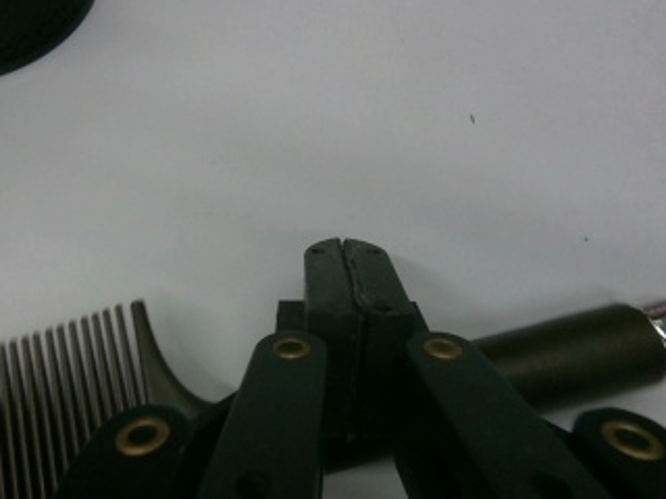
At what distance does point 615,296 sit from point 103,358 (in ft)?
0.399

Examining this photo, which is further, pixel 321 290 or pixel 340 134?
pixel 340 134

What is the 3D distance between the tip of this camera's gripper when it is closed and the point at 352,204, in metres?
0.022

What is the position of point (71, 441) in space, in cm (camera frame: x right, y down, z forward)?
(-4.9, 3.6, 8.2)

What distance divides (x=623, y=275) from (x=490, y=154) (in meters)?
0.046

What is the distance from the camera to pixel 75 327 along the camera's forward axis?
10.8 centimetres

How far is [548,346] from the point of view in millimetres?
89

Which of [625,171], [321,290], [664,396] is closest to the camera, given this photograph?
[321,290]

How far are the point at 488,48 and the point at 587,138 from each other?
0.138 feet

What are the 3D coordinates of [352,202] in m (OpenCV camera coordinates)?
(0.005, -0.013, 0.125)

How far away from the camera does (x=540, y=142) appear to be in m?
0.134

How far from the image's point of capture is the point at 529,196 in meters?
0.127

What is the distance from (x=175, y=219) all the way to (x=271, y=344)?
2.52 inches

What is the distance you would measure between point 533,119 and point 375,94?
4.7 centimetres

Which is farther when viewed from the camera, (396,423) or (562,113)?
(562,113)

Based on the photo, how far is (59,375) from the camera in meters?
0.089

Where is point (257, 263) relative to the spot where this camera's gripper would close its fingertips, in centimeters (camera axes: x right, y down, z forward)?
(-2.1, -0.3, 0.4)

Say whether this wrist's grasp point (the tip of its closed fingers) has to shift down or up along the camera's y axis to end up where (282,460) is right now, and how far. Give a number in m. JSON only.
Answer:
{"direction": "down", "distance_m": 0.016}

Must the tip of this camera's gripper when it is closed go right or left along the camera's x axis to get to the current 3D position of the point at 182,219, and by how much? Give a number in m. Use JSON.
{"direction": "left", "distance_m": 0.042}

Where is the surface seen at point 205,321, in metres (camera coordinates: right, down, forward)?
(-0.032, 0.018, 0.110)

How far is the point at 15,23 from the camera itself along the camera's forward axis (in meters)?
0.133

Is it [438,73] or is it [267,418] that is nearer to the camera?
[267,418]

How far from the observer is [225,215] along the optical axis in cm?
12.2

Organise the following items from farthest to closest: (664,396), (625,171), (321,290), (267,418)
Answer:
(625,171) → (664,396) → (321,290) → (267,418)

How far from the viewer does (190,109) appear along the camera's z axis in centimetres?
13.5

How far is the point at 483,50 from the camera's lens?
0.482 ft
